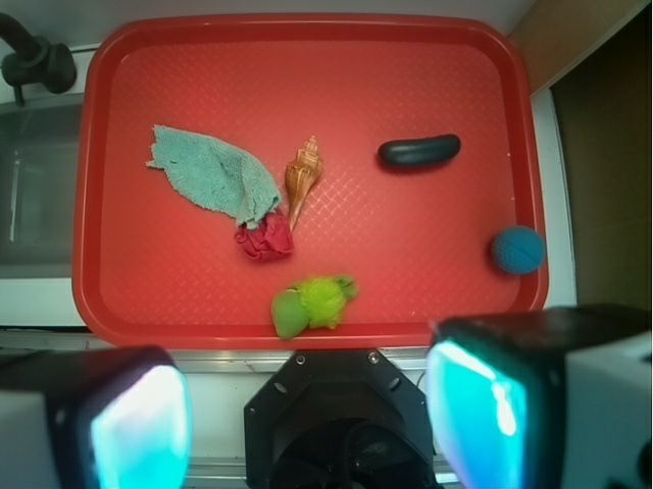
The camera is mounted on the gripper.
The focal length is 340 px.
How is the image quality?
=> The objects are fairly clear, but the gripper's fingers are blurry with bright glare.
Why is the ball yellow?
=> It isn't; the ball is blue
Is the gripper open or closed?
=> It's open
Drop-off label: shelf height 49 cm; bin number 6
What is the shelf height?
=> 49 cm
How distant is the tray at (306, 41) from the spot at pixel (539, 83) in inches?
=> Approximately 8.5 in
